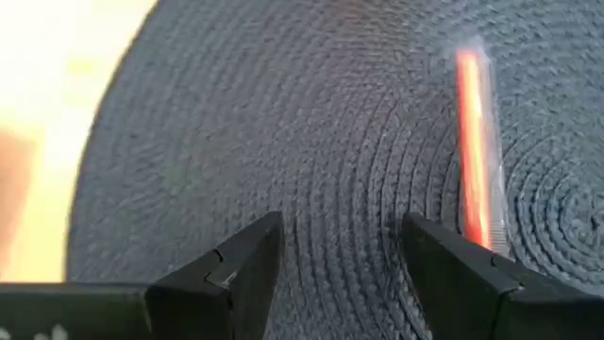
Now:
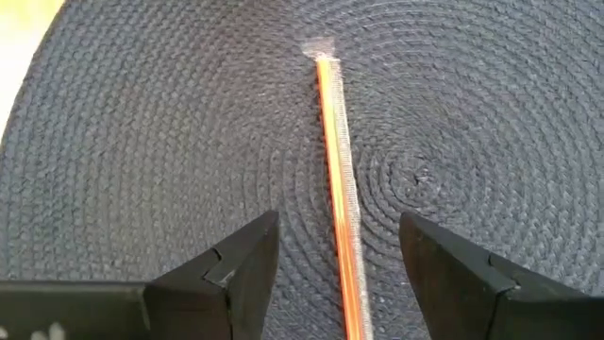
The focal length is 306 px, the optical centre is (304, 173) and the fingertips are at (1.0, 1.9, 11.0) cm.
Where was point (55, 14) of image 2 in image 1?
out of view
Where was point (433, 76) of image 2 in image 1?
out of view
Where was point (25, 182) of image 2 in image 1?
[116, 157]
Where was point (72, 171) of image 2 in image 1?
[172, 151]
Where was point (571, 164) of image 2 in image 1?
out of view
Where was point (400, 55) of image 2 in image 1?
[579, 70]
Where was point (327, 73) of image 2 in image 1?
[477, 74]
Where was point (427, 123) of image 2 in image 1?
out of view
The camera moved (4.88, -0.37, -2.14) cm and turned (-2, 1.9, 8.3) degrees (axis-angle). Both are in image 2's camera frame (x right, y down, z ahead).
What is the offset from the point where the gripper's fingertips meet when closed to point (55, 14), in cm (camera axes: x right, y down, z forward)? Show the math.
Same point in image 1: out of view, so can't triangulate
Estimated depth ≈ 14.7 cm
Right of the camera ≈ -12.1 cm
Down from the camera ≈ -7.7 cm
Offset = (right, down, depth) − fingertips = (-12.1, -7.7, 14.7) − (1.0, 1.9, 11.0) = (-13.1, -9.6, 3.7) cm
Between the fingers? no
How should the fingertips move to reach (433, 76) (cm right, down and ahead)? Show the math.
Same point in image 1: out of view, so can't triangulate
Estimated depth ≈ 13.3 cm
Right of the camera = (x − centre x) × depth ÷ focal length = (433 − 304) × 13.3 ÷ 306 = 5.6 cm
Down from the camera = (y − centre y) × depth ÷ focal length = (76 − 173) × 13.3 ÷ 306 = -4.2 cm
Offset = (right, down, depth) − fingertips = (5.6, -4.2, 13.3) − (1.0, 1.9, 11.0) = (4.6, -6.1, 2.3) cm
Between the fingers? no
